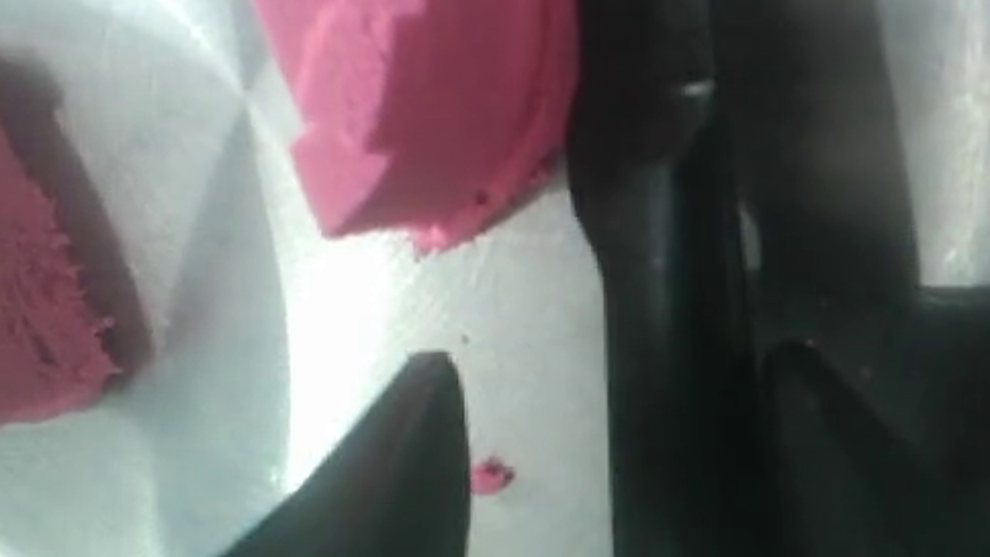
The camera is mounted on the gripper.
1. Q: lateral offset of the knife located at column 639, row 64 from the end effector's fingertips. I need it in metres.
0.005 right
2. How far is the knife located at column 639, row 64 beyond where the jaws currently end, along the gripper axis? I need it in metres. Just the number.
0.011
3. How far is the knife located at column 639, row 64 from the tool's pointing line, up or down, in the wrist camera image? I need it in metres.
0.049 up
